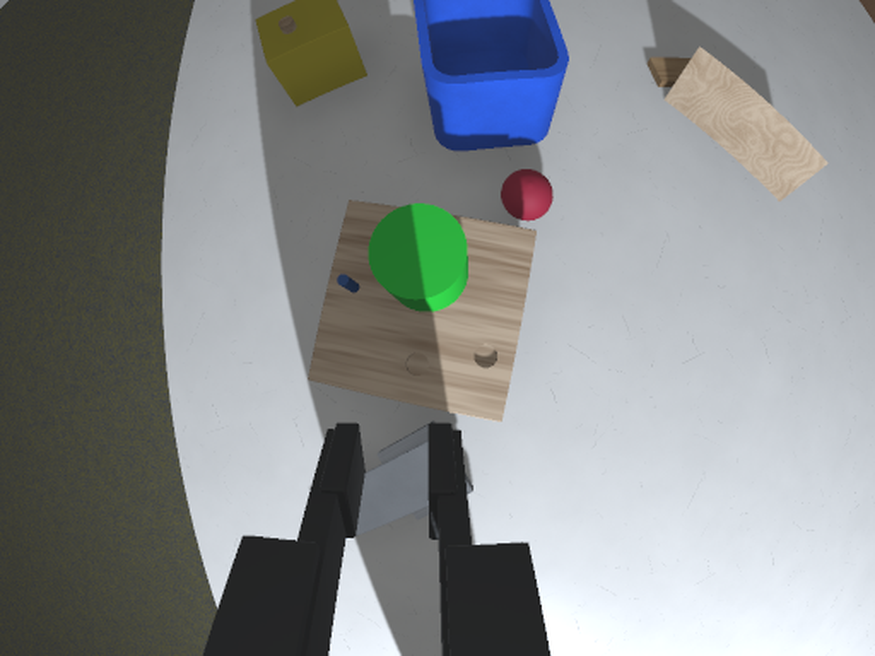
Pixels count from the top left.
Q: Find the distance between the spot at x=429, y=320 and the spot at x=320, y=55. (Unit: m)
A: 0.246
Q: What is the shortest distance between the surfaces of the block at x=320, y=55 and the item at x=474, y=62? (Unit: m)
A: 0.055
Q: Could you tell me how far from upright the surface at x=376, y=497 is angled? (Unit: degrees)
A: 77
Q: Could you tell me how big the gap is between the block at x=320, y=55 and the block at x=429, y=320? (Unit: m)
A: 0.152
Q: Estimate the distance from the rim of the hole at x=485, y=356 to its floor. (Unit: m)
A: 0.004
